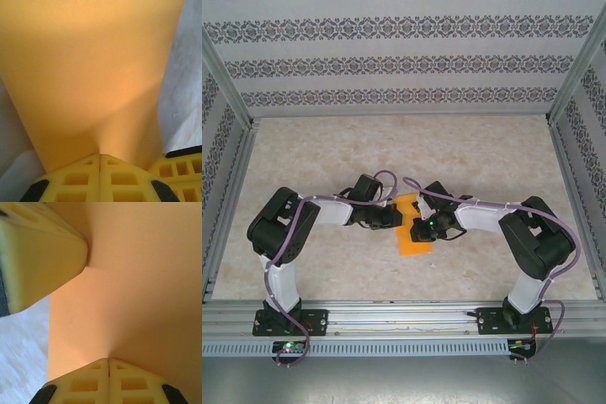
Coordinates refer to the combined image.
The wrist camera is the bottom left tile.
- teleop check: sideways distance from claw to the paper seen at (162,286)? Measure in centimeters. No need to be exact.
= right: 2
